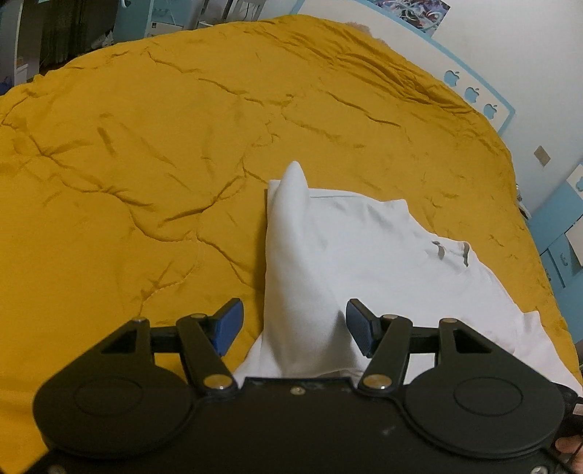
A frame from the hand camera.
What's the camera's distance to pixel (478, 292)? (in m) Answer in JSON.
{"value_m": 0.335}
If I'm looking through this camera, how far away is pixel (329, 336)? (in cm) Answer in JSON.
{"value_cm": 14.4}
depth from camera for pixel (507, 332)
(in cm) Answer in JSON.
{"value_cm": 30.5}
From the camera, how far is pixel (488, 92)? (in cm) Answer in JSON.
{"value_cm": 115.4}
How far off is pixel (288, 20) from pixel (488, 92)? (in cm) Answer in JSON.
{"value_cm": 123.3}
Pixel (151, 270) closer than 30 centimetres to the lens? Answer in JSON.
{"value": true}
